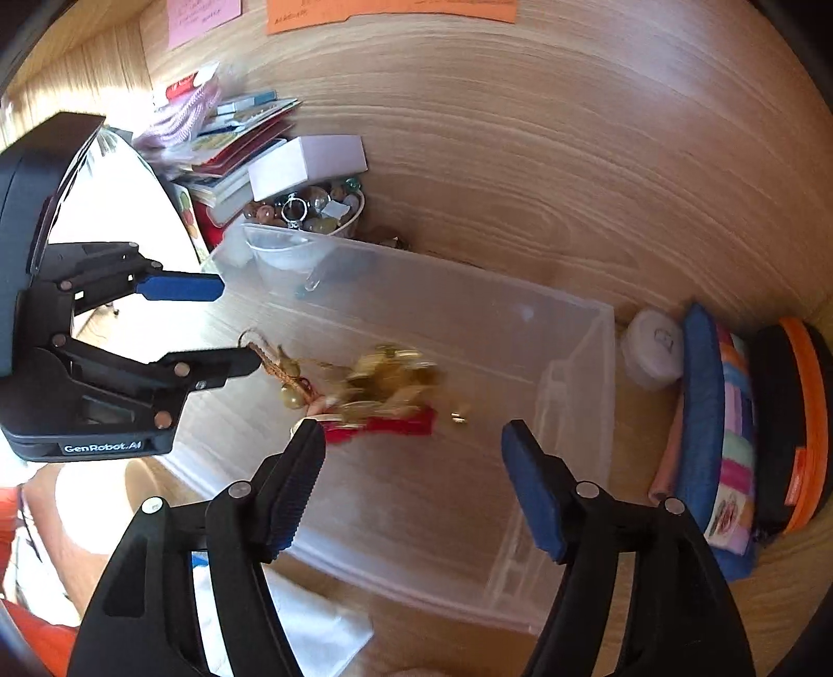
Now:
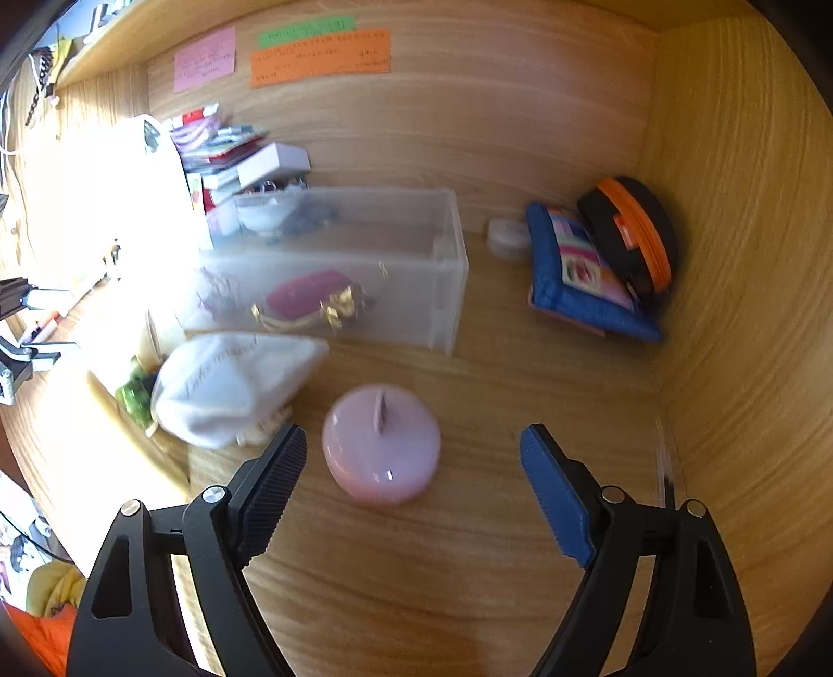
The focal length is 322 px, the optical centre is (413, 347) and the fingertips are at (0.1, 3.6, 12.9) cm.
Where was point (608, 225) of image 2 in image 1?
[785, 453]
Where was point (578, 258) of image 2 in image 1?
[733, 493]
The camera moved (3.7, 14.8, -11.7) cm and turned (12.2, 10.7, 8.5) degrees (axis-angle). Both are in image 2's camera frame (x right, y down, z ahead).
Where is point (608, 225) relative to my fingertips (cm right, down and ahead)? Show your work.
Same point in image 1: (785, 453)
Lens distortion: too large to triangulate
Depth by eye ≈ 21.8 cm
Right of the camera ≈ 16.2 cm
Down from the camera ≈ -10.2 cm
From the fingertips = (right, down, depth) - fingertips = (16.2, -10.2, 21.8) - (0.1, 3.6, 12.9) = (16.1, -13.8, 8.9) cm
Would the fingertips close on that exact spot? no
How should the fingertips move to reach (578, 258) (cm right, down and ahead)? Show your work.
Same point in image 1: (733, 493)
Lens distortion: too large to triangulate
Depth by eye ≈ 22.9 cm
Right of the camera ≈ 13.3 cm
Down from the camera ≈ -7.2 cm
From the fingertips = (right, down, depth) - fingertips = (13.3, -7.2, 22.9) - (0.1, 3.6, 12.9) = (13.2, -10.8, 10.0) cm
Would the fingertips close on that exact spot? no
